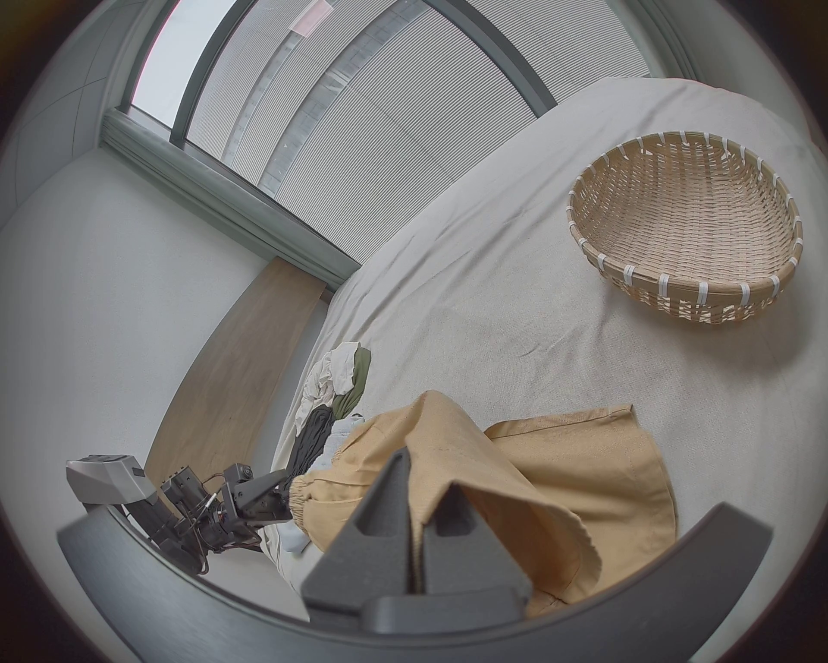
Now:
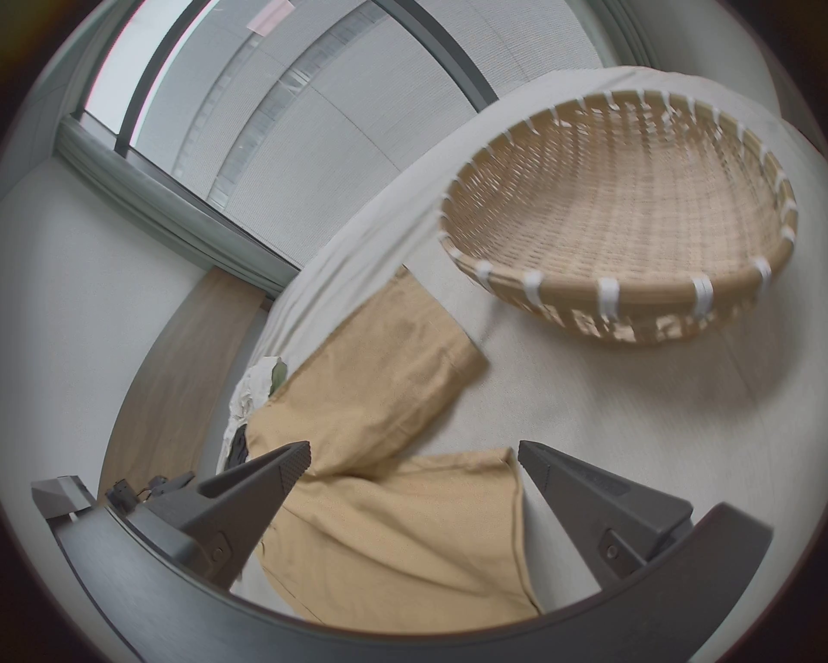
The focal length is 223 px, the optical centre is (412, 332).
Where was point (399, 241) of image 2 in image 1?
[492, 238]
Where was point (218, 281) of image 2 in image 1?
[281, 271]
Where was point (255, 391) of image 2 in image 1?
[335, 374]
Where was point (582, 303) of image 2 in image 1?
[687, 295]
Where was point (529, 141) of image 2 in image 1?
[620, 164]
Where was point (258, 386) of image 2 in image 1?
[339, 369]
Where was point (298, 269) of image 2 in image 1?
[359, 264]
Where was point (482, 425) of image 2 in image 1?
[608, 387]
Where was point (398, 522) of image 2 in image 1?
[546, 469]
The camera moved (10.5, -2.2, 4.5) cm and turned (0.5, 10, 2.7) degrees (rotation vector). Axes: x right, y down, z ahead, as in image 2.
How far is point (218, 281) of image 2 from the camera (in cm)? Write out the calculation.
Match in image 1: (281, 271)
Lens distortion: too large to triangulate
Depth by eye ≈ 104.2 cm
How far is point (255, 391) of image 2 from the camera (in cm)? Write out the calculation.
Match in image 1: (335, 374)
Lens distortion: too large to triangulate
Depth by eye ≈ 49.6 cm
